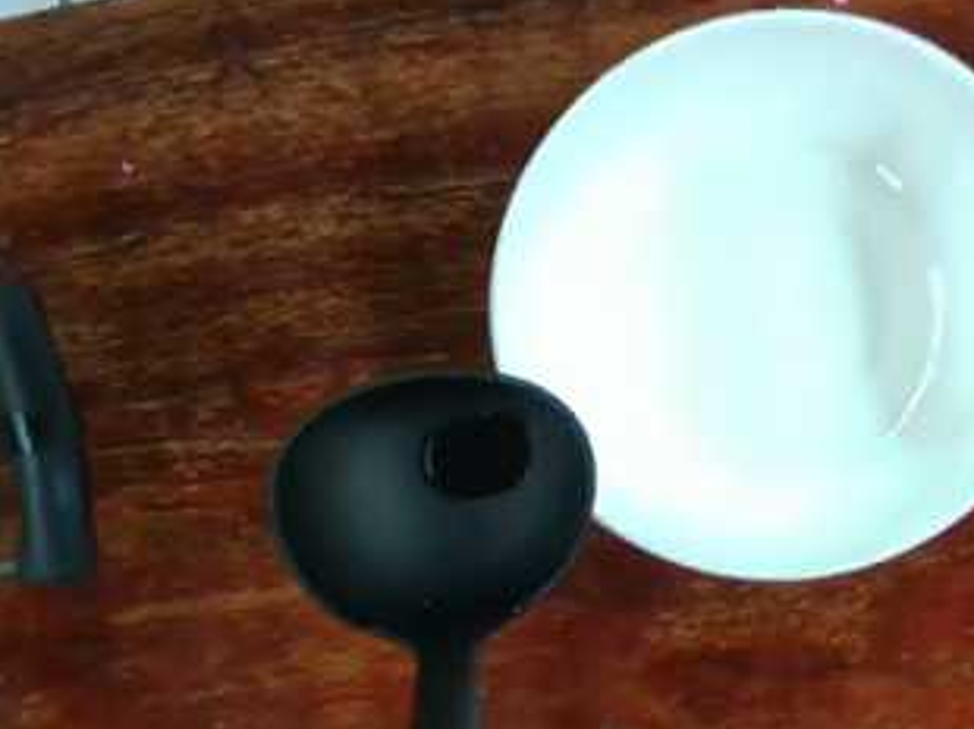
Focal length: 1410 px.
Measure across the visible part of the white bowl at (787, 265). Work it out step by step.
Actual size ≈ 18.6 cm
Edge pixels: (635, 54), (946, 526)
Size in the image = √((946 - 635)² + (526 - 54)²) = 565 px
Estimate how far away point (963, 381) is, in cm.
50.4
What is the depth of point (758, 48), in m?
0.475
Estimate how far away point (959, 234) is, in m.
0.501
